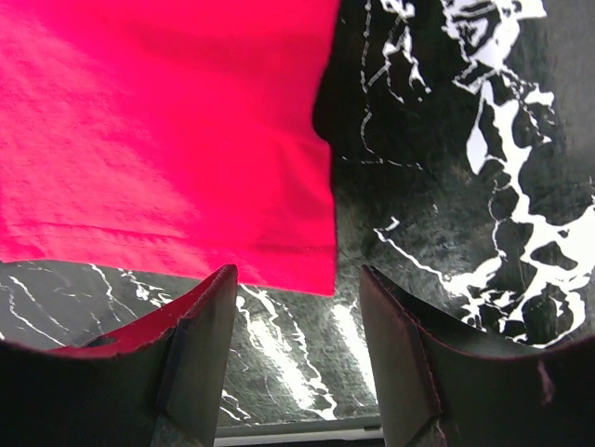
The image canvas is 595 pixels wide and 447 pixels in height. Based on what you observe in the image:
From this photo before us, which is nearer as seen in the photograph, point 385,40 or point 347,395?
point 385,40

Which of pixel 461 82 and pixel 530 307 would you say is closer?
pixel 461 82

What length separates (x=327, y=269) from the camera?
0.159 metres

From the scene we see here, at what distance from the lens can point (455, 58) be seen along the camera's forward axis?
111 mm

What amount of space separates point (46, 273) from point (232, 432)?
15.8cm

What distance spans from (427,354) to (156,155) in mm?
125

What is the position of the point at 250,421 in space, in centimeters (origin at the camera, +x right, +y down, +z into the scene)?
(-3.3, 12.8, 23.9)

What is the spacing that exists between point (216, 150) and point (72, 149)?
65mm

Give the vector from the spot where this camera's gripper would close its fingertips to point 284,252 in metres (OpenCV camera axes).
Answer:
(-0.006, -0.008, 0.010)

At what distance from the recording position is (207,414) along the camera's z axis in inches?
4.10

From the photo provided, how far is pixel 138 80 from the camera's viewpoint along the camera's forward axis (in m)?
0.131

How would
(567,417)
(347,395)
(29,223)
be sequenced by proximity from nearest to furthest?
(567,417) < (29,223) < (347,395)

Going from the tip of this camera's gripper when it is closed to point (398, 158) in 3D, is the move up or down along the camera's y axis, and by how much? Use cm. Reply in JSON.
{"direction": "up", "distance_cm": 4.4}

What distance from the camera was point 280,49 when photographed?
0.388 ft

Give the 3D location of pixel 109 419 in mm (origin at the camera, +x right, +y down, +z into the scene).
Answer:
(-30, 30, 57)

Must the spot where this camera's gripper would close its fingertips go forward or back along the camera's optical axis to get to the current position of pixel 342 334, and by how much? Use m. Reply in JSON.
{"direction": "forward", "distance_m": 0.032}

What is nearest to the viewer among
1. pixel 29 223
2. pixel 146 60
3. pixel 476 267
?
pixel 146 60

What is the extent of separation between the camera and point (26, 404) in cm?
4.1

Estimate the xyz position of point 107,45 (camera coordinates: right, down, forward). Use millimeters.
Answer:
(-68, -64, 127)

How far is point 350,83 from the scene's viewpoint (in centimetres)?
12.0

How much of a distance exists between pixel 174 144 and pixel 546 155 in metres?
0.134

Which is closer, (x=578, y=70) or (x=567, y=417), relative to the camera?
(x=567, y=417)

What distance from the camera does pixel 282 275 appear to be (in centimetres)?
16.4

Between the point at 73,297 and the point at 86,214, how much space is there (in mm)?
65

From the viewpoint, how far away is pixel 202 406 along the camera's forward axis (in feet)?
0.323

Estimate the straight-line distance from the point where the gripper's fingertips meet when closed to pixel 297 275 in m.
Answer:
0.013
